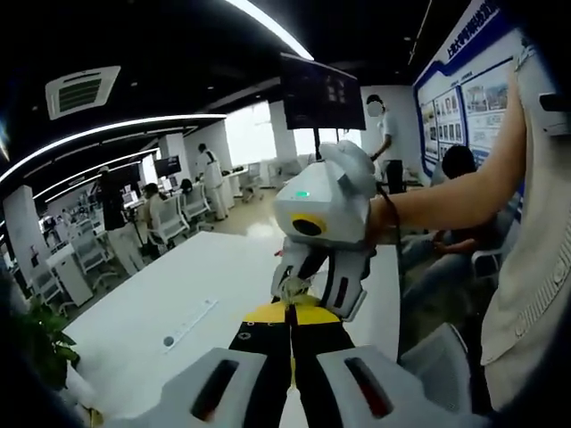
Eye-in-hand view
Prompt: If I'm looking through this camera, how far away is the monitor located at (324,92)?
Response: 0.75m

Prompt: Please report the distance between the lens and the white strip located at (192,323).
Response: 0.48m

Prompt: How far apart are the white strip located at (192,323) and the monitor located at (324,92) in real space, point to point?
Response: 1.08m

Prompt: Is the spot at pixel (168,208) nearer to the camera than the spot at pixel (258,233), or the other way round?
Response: the spot at pixel (168,208)

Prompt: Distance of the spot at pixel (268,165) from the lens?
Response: 5.09m

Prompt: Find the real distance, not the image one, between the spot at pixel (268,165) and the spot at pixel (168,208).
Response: 3.35m

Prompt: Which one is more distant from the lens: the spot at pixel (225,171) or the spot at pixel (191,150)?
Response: the spot at pixel (191,150)

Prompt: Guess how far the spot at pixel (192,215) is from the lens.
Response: 2.95m

